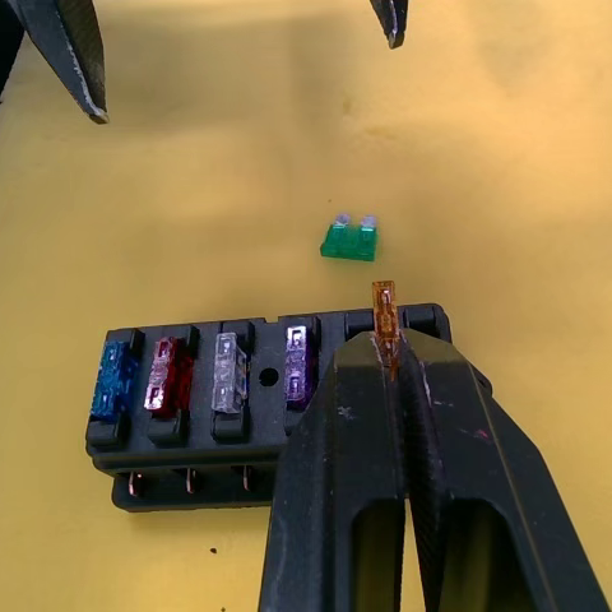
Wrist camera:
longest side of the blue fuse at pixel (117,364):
21 millimetres.
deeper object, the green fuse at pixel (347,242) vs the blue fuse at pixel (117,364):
The green fuse.
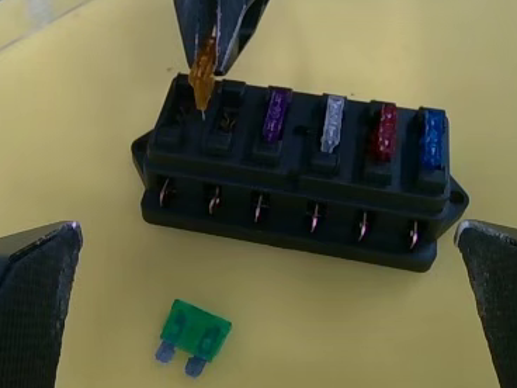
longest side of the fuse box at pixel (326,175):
118 millimetres.
